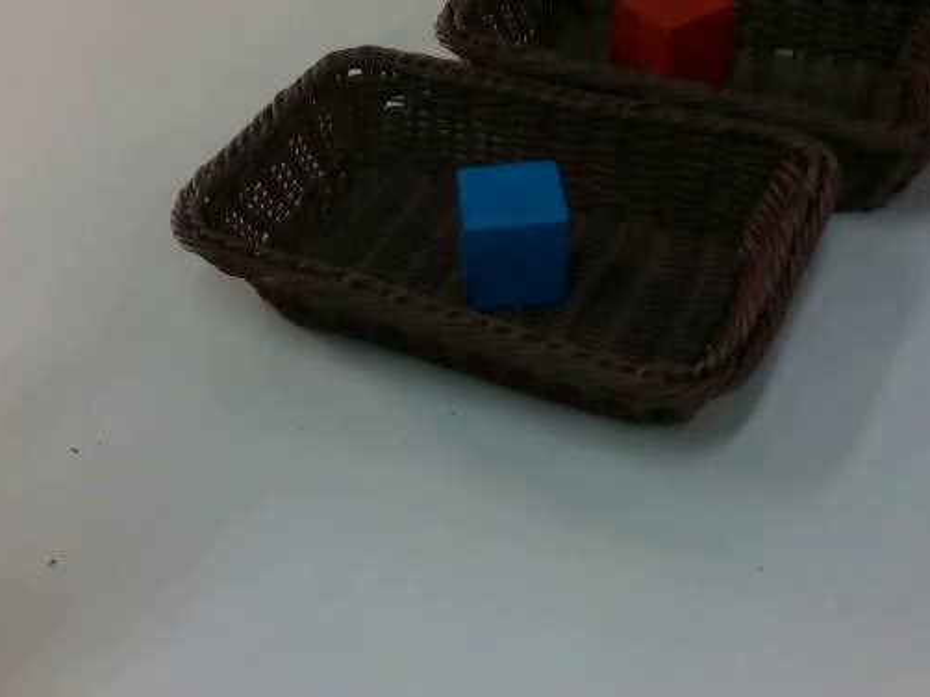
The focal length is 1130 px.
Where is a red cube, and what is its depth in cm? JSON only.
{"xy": [677, 38], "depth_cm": 62.3}
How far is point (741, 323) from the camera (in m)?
0.47
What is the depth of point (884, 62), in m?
0.68
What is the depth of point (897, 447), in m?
0.50
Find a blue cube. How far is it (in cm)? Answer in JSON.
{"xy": [515, 232], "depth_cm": 52.8}
